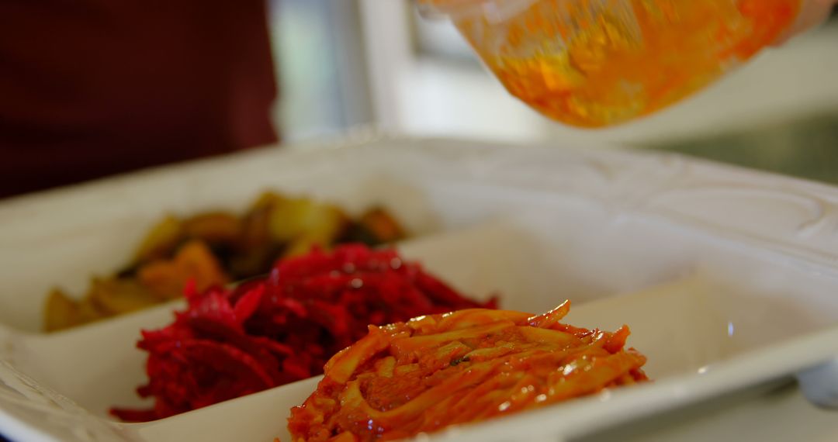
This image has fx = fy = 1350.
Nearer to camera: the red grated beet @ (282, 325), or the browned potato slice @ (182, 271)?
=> the red grated beet
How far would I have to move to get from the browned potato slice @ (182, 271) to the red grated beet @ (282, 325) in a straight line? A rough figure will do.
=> 0.10 metres
